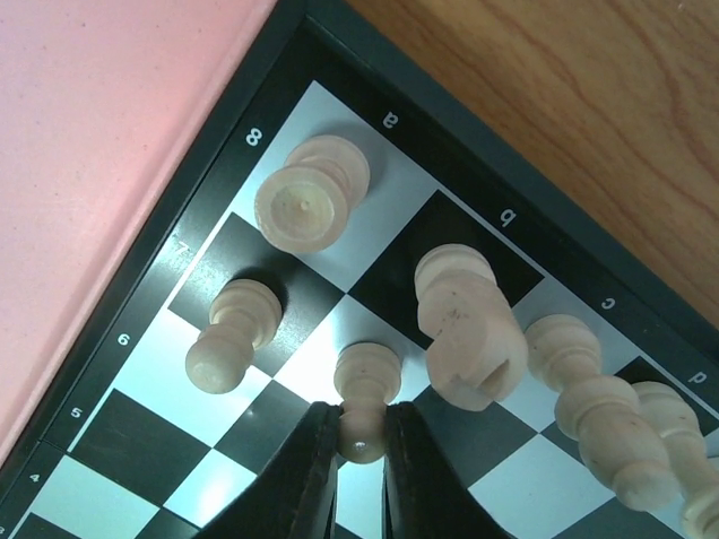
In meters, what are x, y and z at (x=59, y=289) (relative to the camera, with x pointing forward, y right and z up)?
(0.123, -0.084, -0.006)

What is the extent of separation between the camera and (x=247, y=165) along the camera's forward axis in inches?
3.68

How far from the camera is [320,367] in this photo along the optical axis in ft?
0.367

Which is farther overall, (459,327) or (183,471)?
(183,471)

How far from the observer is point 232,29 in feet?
0.311

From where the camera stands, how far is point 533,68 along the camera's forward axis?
9.7 cm

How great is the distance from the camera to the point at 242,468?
127 mm

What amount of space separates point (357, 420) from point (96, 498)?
105 mm

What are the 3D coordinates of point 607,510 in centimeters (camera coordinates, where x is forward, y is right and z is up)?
(12.3, 7.0, -6.8)

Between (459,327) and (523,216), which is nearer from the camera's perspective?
(459,327)

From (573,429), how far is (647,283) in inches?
1.58

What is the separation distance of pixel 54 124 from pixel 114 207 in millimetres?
23

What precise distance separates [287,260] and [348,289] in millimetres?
16

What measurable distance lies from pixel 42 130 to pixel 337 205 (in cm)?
8.9

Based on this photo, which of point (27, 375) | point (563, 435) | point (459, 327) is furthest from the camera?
point (27, 375)

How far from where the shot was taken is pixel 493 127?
102 millimetres

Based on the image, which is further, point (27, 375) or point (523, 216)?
point (27, 375)

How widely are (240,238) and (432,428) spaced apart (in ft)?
0.227

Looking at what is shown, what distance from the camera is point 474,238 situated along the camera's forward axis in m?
0.096

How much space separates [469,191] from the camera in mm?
92

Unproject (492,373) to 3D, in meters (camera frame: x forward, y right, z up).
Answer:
(0.064, 0.019, -0.015)

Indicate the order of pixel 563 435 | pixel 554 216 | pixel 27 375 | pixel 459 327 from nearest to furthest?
pixel 459 327 < pixel 554 216 < pixel 563 435 < pixel 27 375

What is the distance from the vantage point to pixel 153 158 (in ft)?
0.352
